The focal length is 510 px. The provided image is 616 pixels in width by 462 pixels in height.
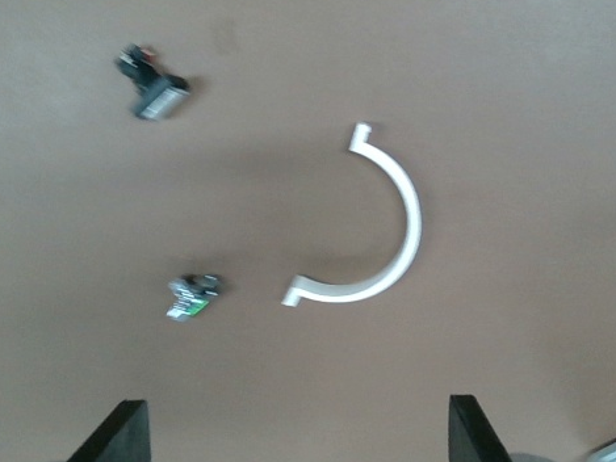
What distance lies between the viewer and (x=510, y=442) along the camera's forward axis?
0.54 meters

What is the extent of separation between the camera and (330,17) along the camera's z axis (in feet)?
1.46

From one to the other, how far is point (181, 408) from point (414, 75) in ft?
1.45

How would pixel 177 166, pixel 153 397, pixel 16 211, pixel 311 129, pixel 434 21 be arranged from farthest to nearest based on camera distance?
pixel 153 397 → pixel 16 211 → pixel 177 166 → pixel 311 129 → pixel 434 21

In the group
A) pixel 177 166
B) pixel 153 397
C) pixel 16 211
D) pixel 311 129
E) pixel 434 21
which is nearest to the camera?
pixel 434 21

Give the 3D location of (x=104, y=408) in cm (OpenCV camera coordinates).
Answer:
(-23.8, 20.8, 61.1)

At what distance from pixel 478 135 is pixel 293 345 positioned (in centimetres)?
28.5

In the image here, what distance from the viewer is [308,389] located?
561 mm

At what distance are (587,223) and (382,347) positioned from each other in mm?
234

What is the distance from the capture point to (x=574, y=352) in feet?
1.64

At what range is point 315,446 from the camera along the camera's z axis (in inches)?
22.91

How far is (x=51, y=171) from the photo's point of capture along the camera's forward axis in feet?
1.74

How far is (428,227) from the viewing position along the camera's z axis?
0.49 m

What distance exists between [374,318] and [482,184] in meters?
0.17

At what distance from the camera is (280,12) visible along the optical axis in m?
0.45

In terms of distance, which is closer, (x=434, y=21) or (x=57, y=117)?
(x=434, y=21)

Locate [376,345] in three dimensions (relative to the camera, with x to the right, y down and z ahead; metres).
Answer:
(0.072, 0.120, 0.532)

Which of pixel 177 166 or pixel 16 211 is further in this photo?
pixel 16 211

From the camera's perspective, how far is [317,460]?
0.59 meters

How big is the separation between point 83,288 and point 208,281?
146 mm

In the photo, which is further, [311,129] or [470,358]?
[470,358]

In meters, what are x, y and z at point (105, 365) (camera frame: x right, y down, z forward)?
(-0.229, 0.153, 0.592)

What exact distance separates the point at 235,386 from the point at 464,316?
26.1cm
